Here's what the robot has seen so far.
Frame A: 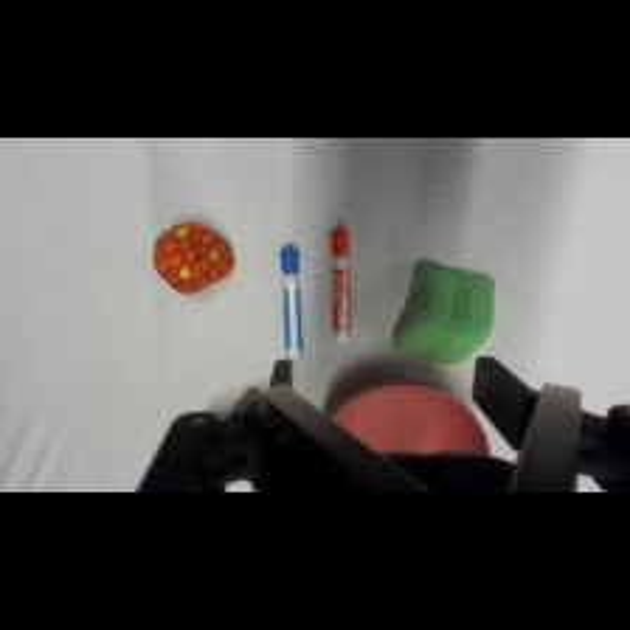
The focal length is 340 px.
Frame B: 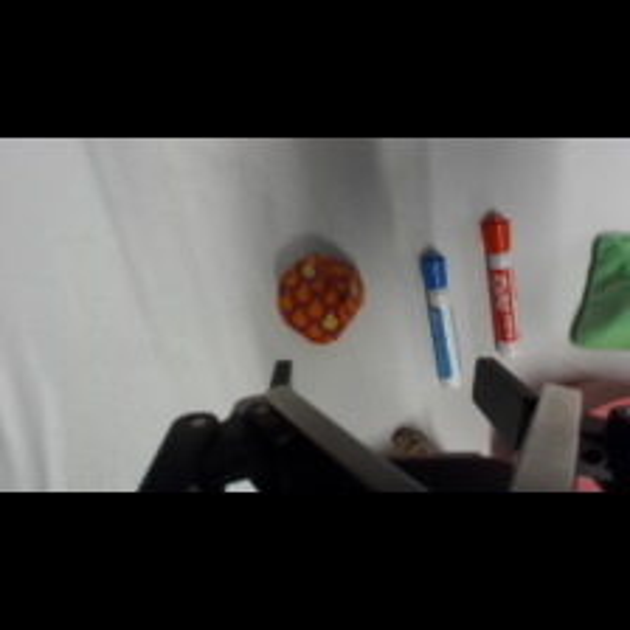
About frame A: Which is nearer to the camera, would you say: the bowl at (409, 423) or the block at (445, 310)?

The block.

